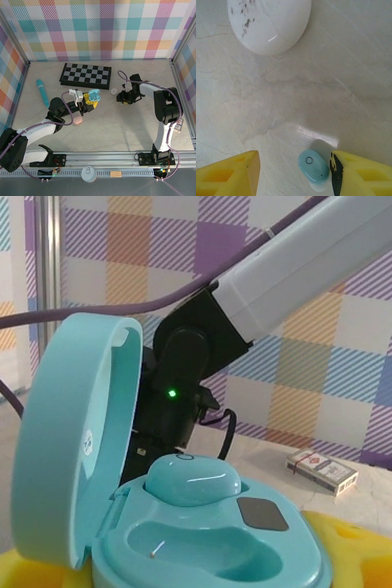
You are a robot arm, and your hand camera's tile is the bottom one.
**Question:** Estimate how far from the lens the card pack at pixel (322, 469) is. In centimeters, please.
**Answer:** 59.5

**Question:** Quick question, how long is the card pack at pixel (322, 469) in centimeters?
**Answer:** 8.9

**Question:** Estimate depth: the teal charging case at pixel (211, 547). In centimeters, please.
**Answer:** 7.0

